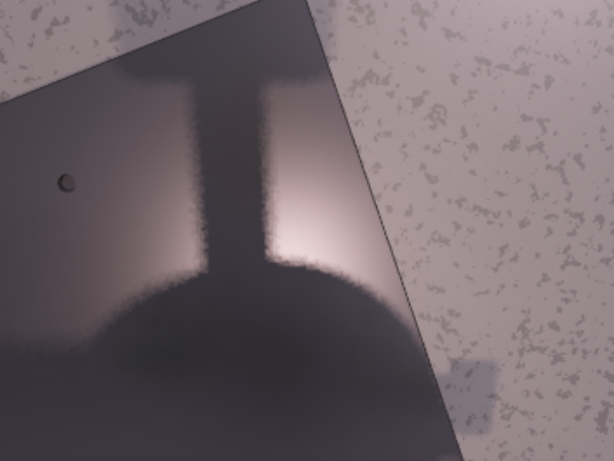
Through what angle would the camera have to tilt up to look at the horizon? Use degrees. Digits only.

82

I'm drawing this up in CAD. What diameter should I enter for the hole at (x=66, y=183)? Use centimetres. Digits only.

0.4

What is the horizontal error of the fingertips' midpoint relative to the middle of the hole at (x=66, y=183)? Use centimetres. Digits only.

7.8

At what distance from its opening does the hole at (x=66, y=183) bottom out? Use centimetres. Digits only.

0.3

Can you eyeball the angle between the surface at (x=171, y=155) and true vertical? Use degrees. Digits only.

90

